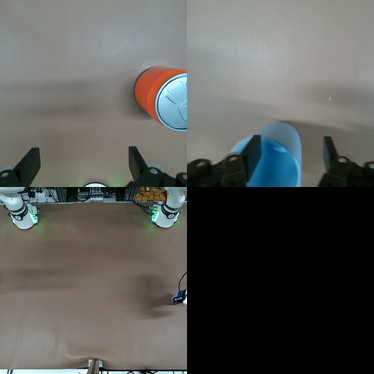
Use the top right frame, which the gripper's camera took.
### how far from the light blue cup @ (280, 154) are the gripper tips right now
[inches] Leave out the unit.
4.5

